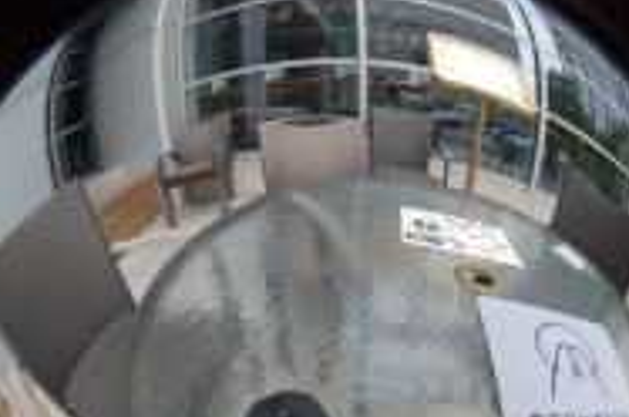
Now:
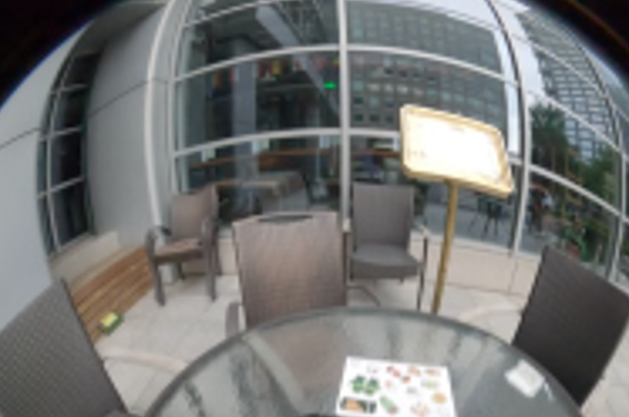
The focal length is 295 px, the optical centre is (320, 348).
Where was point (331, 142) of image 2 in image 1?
[347, 72]
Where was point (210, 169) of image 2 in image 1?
[220, 101]
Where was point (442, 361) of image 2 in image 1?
[492, 224]
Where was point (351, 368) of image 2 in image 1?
[407, 214]
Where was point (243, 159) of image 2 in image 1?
[254, 90]
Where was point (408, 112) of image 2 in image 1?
[434, 38]
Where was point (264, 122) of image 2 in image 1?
[278, 55]
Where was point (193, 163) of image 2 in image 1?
[203, 94]
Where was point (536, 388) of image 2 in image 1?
[581, 265]
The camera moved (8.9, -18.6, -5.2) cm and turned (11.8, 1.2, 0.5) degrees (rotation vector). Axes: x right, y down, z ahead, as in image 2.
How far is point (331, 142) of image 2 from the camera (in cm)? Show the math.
Same point in image 1: (347, 72)
Lens distortion: too large to triangulate
Depth ≈ 225.9 cm
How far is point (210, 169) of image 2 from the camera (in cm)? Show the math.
Same point in image 1: (220, 101)
Lens distortion: too large to triangulate
Depth ≈ 256.9 cm
